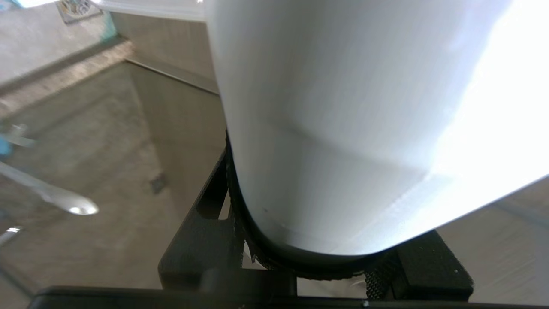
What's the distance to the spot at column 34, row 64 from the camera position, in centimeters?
65.3
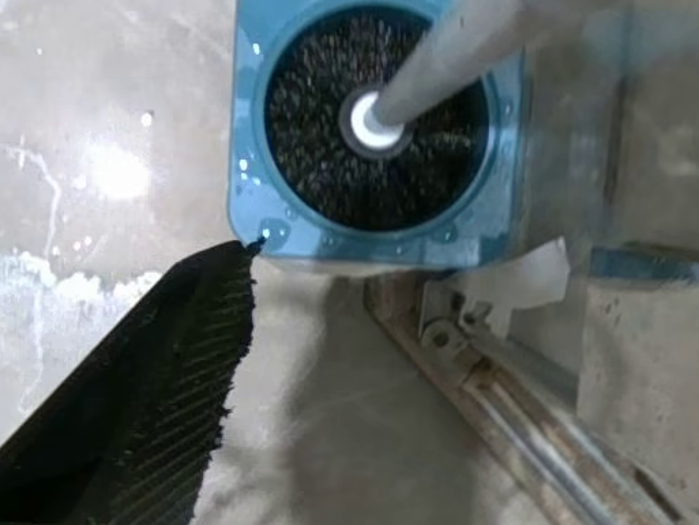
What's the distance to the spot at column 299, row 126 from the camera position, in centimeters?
32.1
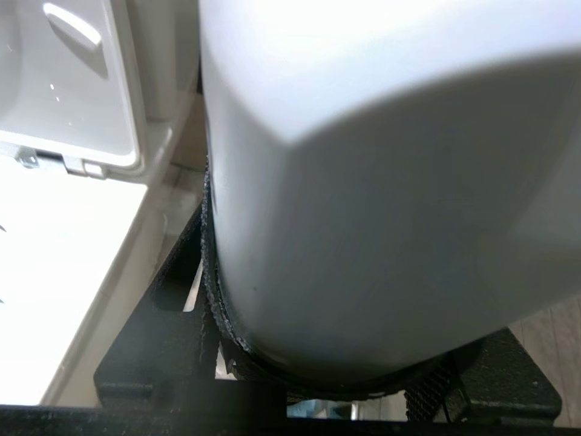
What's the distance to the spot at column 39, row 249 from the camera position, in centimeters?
40.3
